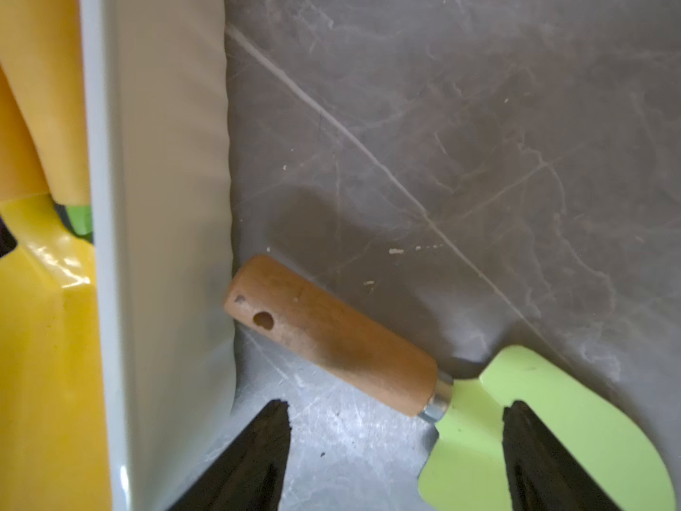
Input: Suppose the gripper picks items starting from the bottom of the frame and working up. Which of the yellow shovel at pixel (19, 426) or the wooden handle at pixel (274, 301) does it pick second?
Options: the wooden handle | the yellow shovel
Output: the wooden handle
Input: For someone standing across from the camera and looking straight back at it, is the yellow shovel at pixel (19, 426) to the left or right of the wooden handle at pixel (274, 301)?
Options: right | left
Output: right
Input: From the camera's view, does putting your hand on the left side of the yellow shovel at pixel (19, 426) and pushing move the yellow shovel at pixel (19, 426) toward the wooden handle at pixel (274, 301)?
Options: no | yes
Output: yes
